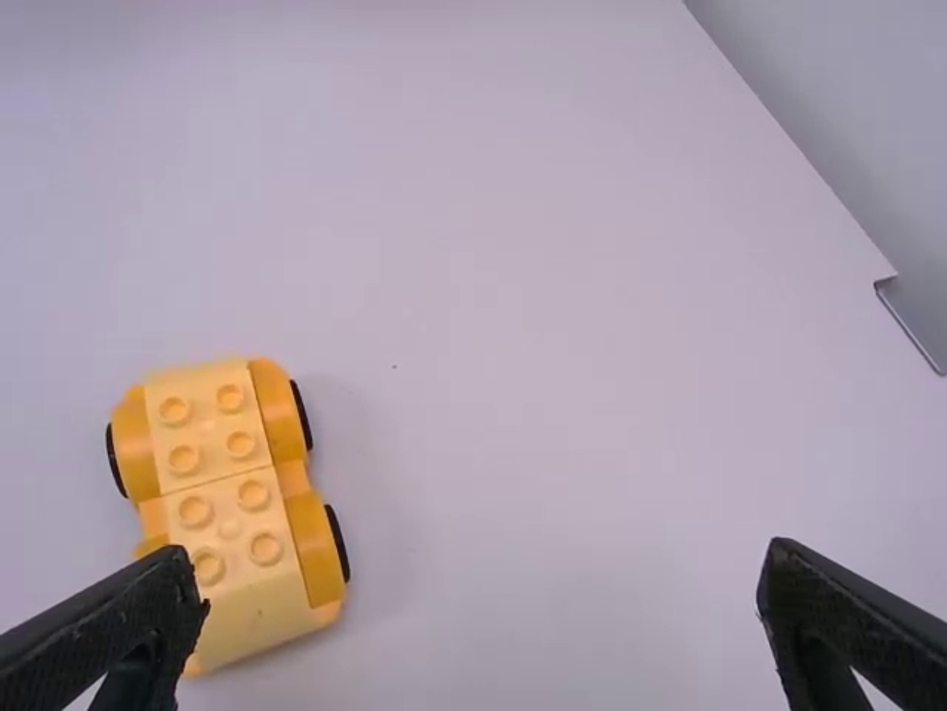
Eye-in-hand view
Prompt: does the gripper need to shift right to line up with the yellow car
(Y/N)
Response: N

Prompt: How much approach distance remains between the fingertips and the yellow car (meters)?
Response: About 0.060 m along the axis.

